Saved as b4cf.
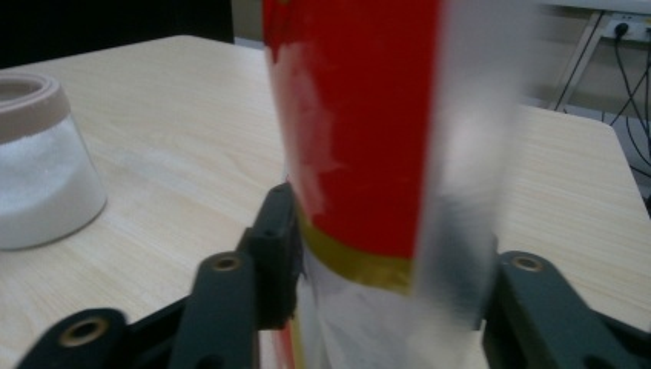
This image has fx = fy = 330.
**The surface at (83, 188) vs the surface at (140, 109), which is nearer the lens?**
surface at (83, 188)

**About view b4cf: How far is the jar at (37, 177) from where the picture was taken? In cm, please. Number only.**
20

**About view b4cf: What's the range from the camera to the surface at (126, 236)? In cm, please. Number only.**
23

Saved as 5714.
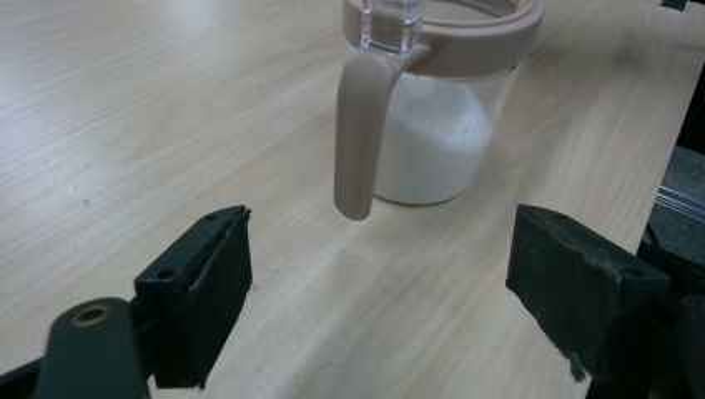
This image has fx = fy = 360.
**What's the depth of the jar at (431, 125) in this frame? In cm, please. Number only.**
15

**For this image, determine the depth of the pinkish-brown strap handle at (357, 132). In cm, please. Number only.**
13

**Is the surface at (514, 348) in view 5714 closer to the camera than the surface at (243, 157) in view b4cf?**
yes

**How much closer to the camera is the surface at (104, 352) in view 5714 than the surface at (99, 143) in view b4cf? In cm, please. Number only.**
28

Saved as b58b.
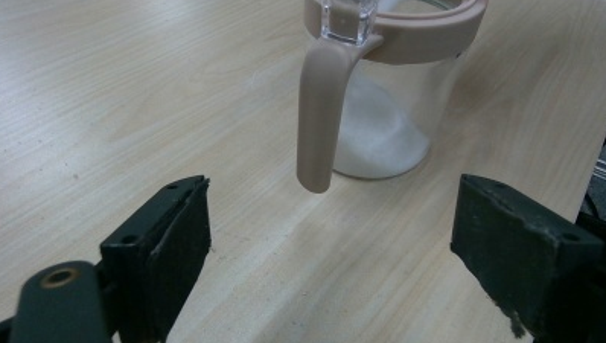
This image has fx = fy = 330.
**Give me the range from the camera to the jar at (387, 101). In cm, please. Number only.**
15

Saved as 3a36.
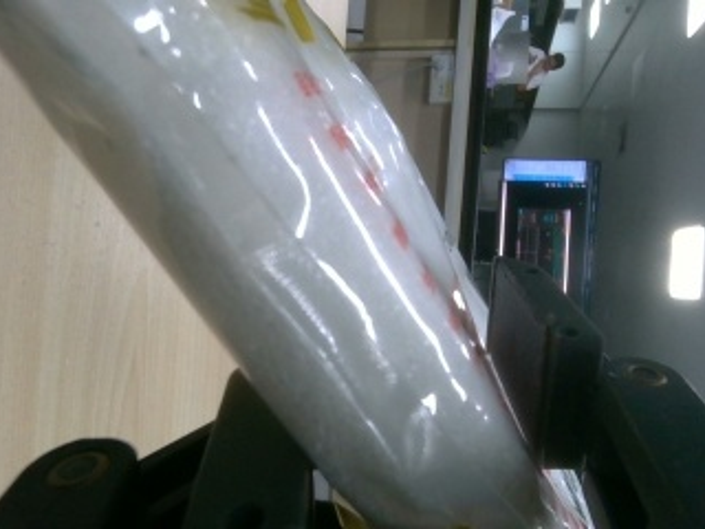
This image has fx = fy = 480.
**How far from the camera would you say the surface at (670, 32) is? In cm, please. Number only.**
196

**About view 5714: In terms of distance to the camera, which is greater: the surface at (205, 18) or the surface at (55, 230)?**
surface at (205, 18)

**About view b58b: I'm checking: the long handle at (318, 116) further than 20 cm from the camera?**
no

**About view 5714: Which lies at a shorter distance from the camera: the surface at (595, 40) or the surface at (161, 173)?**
surface at (161, 173)

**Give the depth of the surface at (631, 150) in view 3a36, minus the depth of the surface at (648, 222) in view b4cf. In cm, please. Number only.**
205

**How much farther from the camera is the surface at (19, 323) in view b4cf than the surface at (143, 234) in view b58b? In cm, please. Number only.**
11

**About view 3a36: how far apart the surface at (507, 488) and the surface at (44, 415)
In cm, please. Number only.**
23

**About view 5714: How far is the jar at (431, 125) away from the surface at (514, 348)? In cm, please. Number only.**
10

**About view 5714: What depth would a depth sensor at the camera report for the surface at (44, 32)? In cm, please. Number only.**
30

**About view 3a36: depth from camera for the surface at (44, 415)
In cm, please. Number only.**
23

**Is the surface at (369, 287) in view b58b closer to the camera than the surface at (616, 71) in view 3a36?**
yes

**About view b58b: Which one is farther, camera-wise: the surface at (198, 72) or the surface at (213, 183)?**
surface at (198, 72)

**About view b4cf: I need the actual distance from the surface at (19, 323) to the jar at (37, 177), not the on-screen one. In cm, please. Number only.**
8

